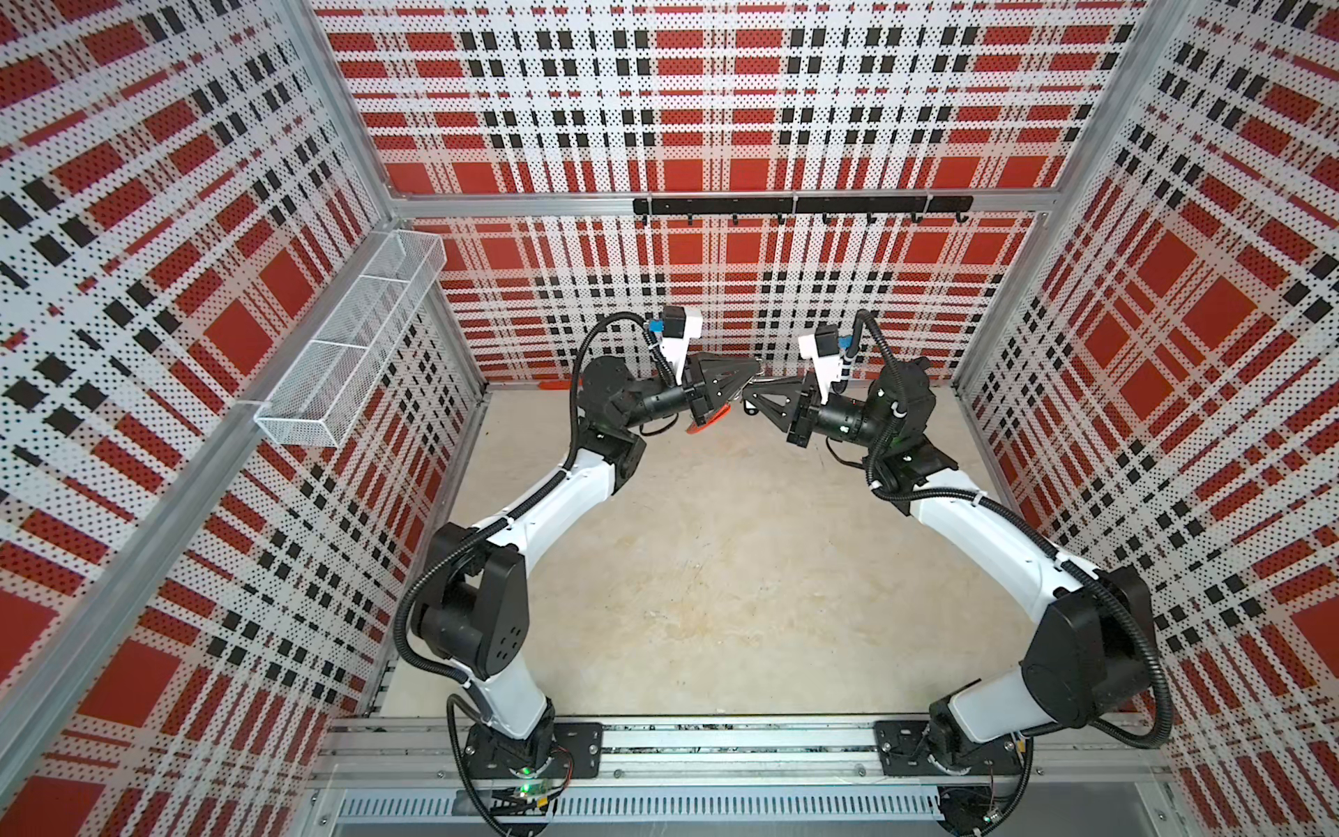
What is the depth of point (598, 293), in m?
1.106
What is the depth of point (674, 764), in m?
0.741
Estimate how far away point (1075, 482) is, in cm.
91.0
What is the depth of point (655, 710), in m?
0.786
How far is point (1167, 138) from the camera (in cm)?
73.3
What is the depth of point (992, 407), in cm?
116.5
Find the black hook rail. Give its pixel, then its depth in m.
(869, 206), 0.917 m
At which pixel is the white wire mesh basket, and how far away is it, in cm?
(320, 397), 70.3 cm
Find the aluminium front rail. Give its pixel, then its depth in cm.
(784, 773), 73.8 cm
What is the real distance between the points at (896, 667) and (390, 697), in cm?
81.1
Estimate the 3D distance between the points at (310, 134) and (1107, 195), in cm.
125.5
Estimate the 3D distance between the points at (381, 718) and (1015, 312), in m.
1.384
